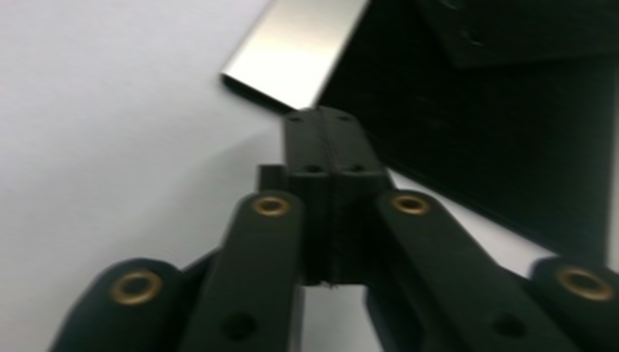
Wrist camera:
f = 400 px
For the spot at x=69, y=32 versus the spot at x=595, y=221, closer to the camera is the spot at x=69, y=32.
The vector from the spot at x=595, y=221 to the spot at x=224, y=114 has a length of 0.128 m.
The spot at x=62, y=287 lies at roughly 0.093 m from the camera.
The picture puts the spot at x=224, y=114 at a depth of 0.121 m.
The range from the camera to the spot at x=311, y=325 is 0.104 m.
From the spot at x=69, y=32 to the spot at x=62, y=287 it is 0.077 m.
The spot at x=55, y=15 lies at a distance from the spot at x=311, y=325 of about 0.120 m.
